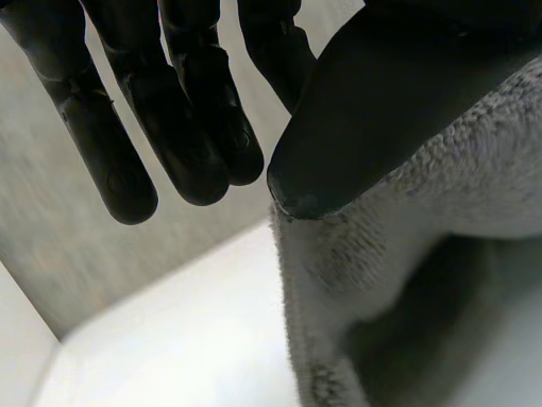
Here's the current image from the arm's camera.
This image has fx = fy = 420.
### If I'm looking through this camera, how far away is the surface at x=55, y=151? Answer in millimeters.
649

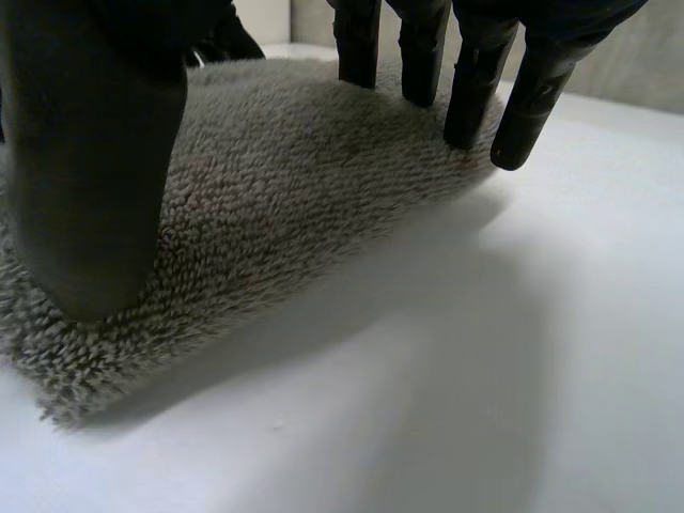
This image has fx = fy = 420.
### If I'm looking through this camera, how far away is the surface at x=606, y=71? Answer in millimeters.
512

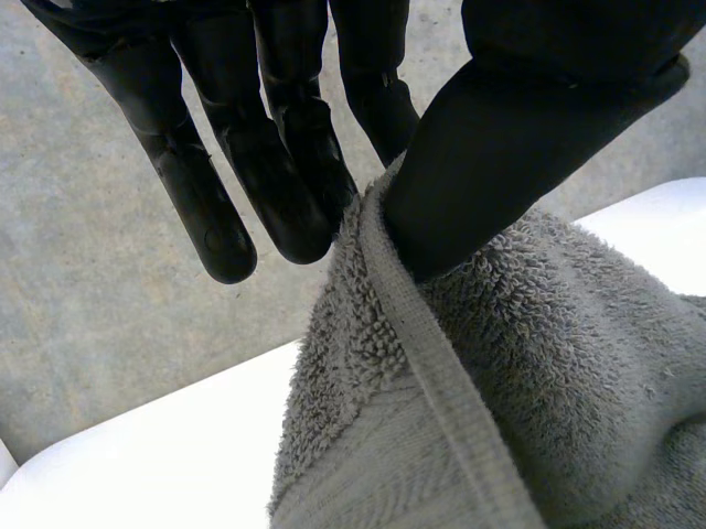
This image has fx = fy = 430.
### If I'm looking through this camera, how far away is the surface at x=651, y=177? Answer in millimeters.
842

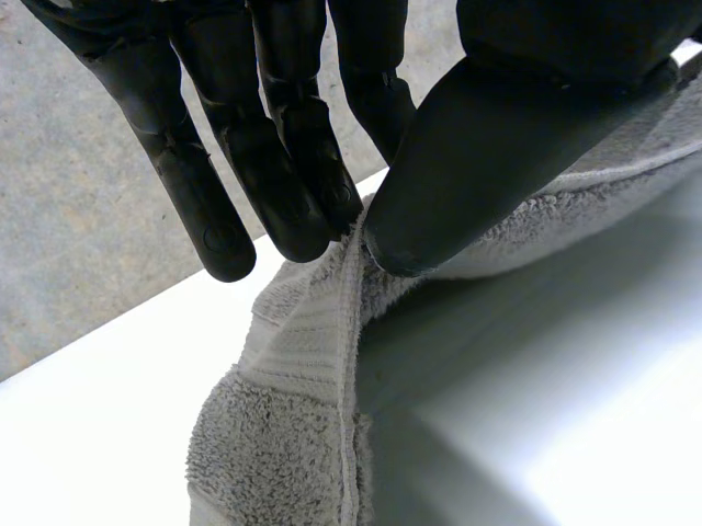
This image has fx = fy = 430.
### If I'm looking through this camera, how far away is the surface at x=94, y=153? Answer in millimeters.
602

